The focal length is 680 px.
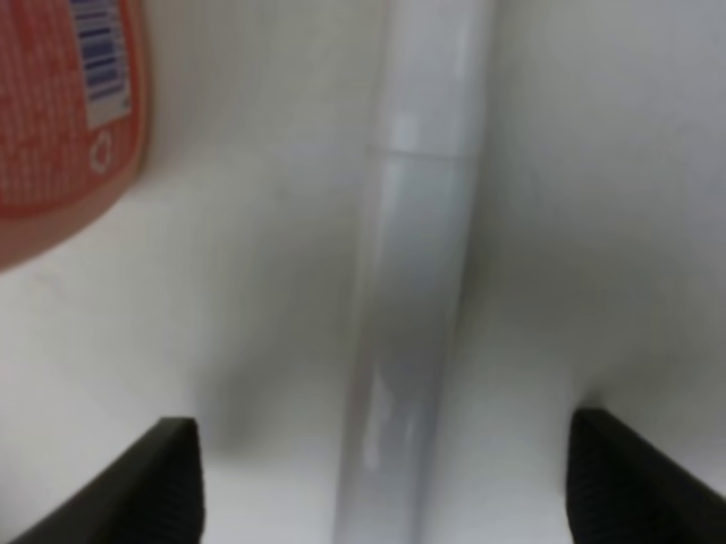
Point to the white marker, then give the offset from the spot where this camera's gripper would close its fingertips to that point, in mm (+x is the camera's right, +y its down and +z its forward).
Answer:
[420, 283], offset (6, -30, 1)

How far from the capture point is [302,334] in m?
0.13

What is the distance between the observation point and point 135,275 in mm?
125

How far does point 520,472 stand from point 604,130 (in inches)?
2.66

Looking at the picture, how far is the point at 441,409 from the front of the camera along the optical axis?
13.2cm

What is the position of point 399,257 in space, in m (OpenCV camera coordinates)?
(0.007, -0.004, 0.120)

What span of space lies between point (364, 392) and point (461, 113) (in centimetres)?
5.4

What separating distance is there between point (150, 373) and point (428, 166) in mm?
67

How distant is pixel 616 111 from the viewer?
4.29 inches

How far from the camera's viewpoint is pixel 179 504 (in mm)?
107

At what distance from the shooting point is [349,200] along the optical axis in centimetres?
11.7

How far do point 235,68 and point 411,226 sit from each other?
0.04m

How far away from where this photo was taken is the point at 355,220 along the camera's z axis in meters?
0.12

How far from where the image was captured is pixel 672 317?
0.12 metres

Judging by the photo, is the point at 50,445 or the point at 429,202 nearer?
the point at 429,202

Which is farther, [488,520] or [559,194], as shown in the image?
[488,520]

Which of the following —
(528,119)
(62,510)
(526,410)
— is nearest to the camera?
(62,510)

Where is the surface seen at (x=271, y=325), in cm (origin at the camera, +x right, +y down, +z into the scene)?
(-1.7, 0.9, 12.7)
